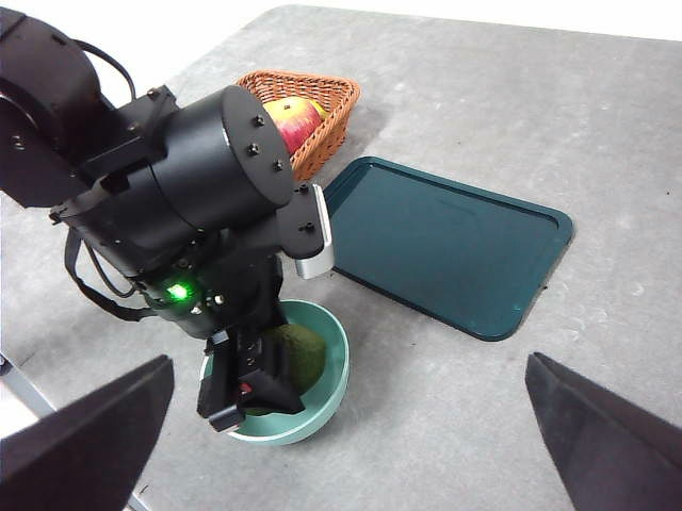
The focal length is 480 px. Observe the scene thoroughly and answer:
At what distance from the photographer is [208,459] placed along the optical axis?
15.47 inches

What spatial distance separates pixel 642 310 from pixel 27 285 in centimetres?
65.9

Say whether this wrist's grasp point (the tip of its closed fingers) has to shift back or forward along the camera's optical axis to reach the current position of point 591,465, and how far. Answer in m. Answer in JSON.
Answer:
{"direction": "back", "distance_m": 0.029}

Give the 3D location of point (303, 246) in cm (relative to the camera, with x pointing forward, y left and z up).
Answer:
(27.4, 2.7, 0.4)

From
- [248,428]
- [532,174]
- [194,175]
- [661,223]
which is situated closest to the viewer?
[194,175]

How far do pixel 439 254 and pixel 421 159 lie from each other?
15.8 centimetres

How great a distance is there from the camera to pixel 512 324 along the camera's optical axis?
408mm

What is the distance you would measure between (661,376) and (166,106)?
384mm

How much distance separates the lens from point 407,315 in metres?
0.443

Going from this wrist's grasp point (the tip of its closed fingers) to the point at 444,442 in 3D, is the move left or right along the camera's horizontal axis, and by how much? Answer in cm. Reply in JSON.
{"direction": "right", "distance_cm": 7.1}

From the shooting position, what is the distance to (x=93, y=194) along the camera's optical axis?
0.244 m

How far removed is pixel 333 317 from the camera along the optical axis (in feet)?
1.262

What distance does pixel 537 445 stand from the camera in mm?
348

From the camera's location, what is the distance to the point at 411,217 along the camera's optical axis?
51.9cm

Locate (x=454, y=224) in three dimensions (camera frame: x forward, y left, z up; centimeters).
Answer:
(50.0, -10.9, 3.1)

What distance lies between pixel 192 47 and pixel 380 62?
419 millimetres

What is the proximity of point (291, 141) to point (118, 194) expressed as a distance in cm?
35.2

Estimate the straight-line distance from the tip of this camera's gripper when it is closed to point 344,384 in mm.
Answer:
251

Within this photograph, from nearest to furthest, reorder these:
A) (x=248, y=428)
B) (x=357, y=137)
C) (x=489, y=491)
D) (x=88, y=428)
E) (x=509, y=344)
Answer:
(x=88, y=428) < (x=489, y=491) < (x=248, y=428) < (x=509, y=344) < (x=357, y=137)

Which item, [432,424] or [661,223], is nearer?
[432,424]

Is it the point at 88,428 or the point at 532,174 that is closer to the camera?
the point at 88,428

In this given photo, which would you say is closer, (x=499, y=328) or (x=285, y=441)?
(x=285, y=441)

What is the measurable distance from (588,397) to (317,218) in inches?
8.15

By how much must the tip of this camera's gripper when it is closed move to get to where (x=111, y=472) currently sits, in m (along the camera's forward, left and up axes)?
(-0.027, 0.049, -0.014)

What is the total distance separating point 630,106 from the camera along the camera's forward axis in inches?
22.24

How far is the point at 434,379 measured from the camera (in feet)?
1.303

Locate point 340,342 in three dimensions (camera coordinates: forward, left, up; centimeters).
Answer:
(38.3, 0.7, -7.0)
